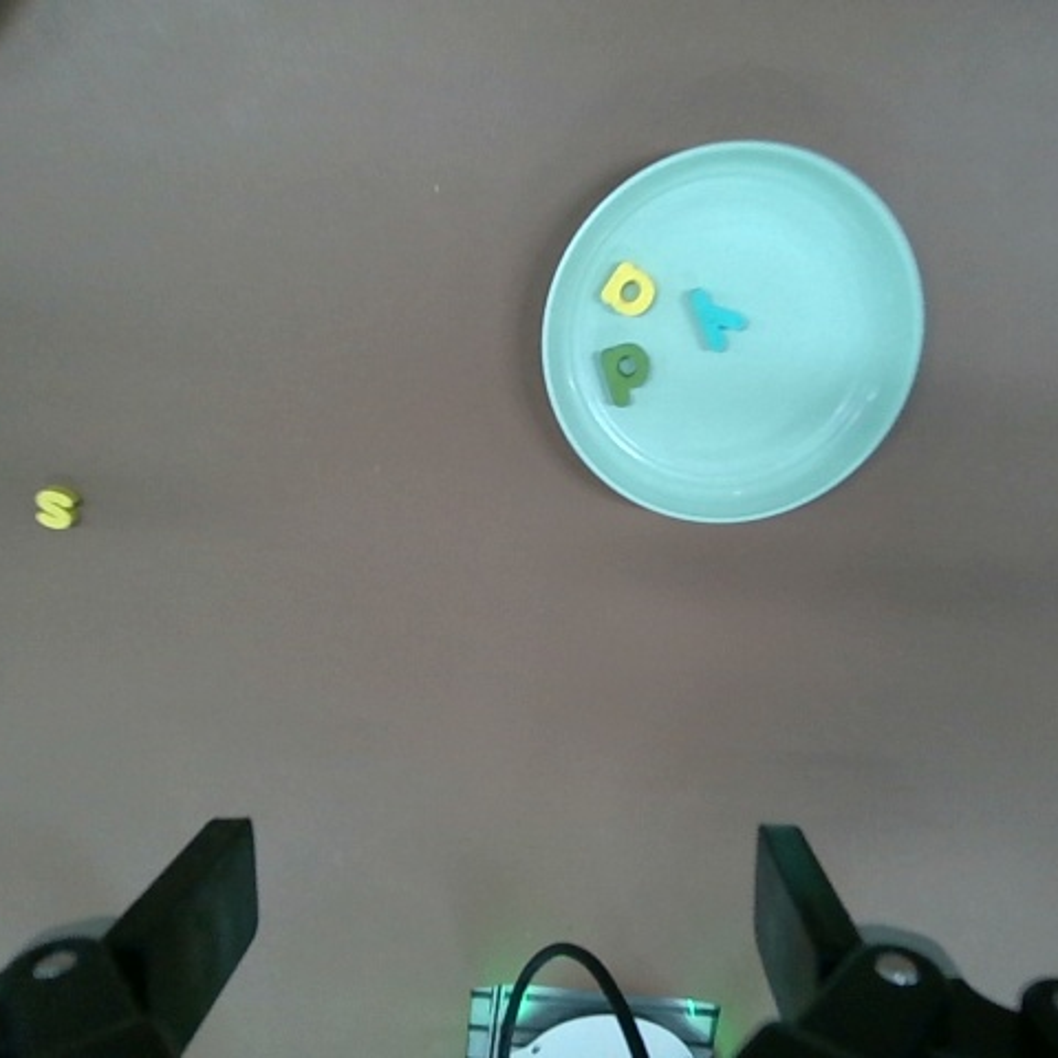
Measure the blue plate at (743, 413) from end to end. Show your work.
True size ≈ 19.8 cm
Endpoints: (543, 331), (922, 331)
Size in the image = 922 - 543 = 379 px
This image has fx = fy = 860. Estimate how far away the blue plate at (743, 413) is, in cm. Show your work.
Depth = focal length * true size / size in the image = 860 * 19.8 / 379 = 44.9 cm
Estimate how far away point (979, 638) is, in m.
0.541
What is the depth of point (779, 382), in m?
0.474
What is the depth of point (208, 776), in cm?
59.2
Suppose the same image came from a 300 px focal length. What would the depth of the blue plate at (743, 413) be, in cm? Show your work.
Depth = focal length * true size / size in the image = 300 * 19.8 / 379 = 15.7 cm
